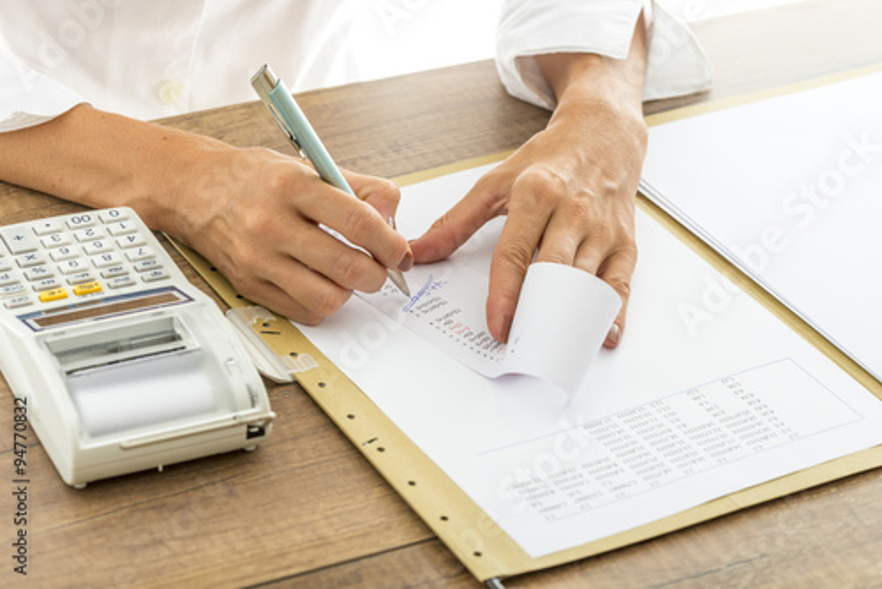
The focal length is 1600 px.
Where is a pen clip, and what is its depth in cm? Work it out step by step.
Pixel: (267, 99)
Edge pixels: (258, 71), (304, 157)
Size in pixels = sqrt((304 - 258)^2 + (157 - 71)^2) = 98 px
Physical size ≈ 4.1 cm
Depth = focal length * physical size / size in pixels = 1600 * 4.1 / 98 = 66.9 cm
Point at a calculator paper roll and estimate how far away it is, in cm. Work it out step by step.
Pixel: (143, 394)
Edge pixels: (74, 402), (223, 383)
Size in pixels = sqrt((223 - 74)^2 + (402 - 383)^2) = 150 px
Physical size ≈ 5.7 cm
Depth = focal length * physical size / size in pixels = 1600 * 5.7 / 150 = 60.8 cm
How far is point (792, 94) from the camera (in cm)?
89.4
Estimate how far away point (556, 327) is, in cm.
65.9
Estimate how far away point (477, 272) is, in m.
0.738
